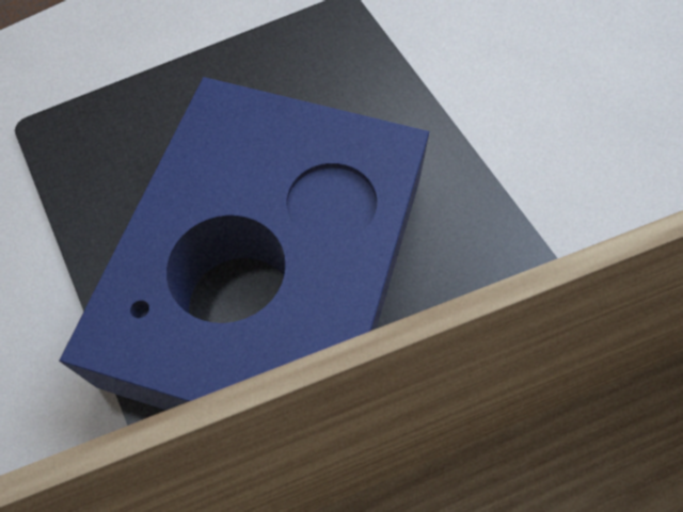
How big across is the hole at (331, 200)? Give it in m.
0.040 meters.

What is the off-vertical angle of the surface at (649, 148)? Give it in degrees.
90°.

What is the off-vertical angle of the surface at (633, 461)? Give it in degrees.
90°.

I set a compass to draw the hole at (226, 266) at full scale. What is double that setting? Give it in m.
0.050 meters.

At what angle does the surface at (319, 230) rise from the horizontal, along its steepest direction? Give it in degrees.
0°.

